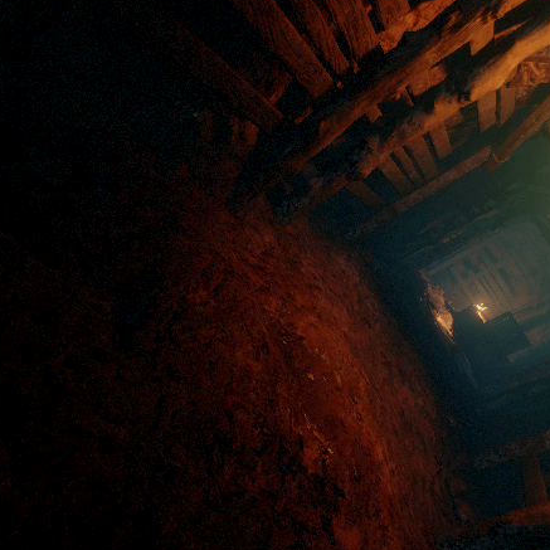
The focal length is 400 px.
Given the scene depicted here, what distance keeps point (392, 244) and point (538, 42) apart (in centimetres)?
682

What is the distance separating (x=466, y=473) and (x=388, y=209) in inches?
175

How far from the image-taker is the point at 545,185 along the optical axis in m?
10.2

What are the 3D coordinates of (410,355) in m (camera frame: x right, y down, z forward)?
(2.35, 1.39, 7.03)

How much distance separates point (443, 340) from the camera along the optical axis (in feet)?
36.7

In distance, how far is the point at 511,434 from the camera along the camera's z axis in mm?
7524

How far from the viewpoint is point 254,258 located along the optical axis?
14.0 feet

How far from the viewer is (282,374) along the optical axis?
3245 mm

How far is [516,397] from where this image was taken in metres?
9.11

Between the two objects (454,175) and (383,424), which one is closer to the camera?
(383,424)

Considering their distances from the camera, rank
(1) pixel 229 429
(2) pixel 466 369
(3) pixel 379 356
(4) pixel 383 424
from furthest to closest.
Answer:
(2) pixel 466 369
(3) pixel 379 356
(4) pixel 383 424
(1) pixel 229 429

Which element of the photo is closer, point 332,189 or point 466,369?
point 332,189

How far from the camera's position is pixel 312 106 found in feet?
15.0

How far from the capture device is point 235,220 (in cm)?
442

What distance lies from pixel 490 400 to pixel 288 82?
879 centimetres

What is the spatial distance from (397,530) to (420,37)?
4.23m

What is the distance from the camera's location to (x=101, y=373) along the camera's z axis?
205cm

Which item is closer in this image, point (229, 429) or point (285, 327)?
point (229, 429)

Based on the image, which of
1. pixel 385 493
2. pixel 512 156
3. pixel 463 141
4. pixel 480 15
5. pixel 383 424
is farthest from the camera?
pixel 512 156

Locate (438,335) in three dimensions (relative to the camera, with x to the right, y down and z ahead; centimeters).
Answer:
(439, 161, 1087)

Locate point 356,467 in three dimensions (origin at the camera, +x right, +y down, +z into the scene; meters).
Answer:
(0.67, 1.56, 3.33)

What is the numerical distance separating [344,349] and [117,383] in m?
2.85

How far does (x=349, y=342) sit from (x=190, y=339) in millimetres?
3092
